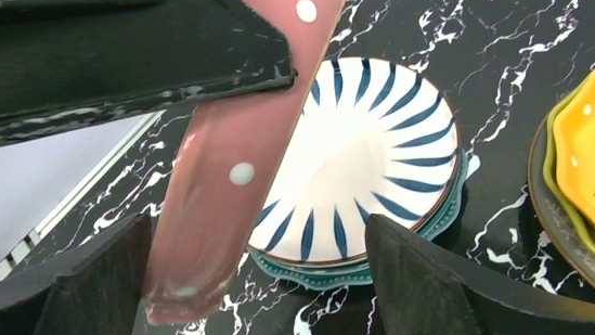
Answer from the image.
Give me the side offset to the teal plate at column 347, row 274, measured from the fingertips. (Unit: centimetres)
6.3 cm to the right to line up with the teal plate at column 347, row 274.
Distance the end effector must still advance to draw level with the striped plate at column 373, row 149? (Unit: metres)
Looks like 0.149 m.
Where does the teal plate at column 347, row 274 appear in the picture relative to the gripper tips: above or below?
The teal plate at column 347, row 274 appears below the gripper tips in the picture.
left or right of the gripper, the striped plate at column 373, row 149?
Right, no doubt.
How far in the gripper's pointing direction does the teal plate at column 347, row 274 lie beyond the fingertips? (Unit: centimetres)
Around 5.6 cm to go.
